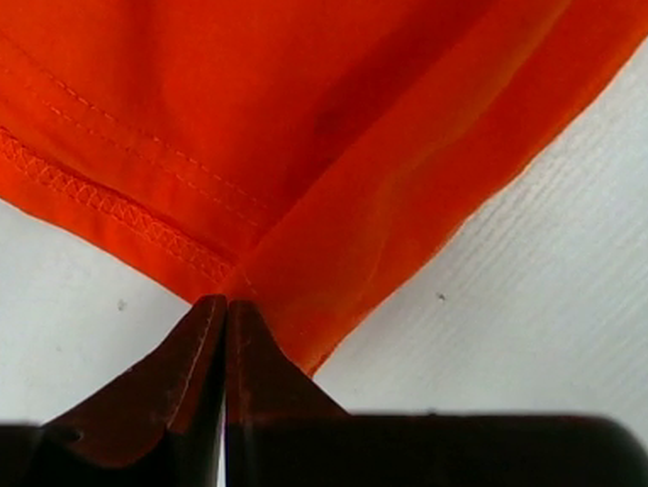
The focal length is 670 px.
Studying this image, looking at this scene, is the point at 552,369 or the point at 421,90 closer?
the point at 421,90

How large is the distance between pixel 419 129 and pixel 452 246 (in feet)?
0.132

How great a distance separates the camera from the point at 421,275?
0.188m

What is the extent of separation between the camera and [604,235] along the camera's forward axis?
18.3 cm

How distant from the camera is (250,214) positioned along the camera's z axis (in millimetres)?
176

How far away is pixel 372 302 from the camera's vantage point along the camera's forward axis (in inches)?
7.19

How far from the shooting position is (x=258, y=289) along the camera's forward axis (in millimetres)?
164

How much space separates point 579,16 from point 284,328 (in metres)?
0.100

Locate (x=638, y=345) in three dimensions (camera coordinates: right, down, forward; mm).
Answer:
(87, 28, 195)

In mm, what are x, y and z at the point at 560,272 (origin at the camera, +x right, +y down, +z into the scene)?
(64, 8, 187)

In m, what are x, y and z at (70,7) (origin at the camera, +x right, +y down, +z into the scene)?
(-0.062, -0.058, 0.156)

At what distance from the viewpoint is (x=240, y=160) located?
0.560 ft

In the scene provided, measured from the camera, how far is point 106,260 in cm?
18.9

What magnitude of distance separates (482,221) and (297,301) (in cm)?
5.5

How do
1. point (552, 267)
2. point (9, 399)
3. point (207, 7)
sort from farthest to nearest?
point (9, 399)
point (552, 267)
point (207, 7)

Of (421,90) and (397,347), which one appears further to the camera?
(397,347)

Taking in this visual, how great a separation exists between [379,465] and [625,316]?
0.177 m

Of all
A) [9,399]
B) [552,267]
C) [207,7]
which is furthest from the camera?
[9,399]

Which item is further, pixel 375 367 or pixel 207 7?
pixel 375 367

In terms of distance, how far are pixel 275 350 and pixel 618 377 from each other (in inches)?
5.14

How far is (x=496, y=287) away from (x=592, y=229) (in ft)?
0.095

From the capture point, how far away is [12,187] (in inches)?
6.66

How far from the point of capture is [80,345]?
0.654ft
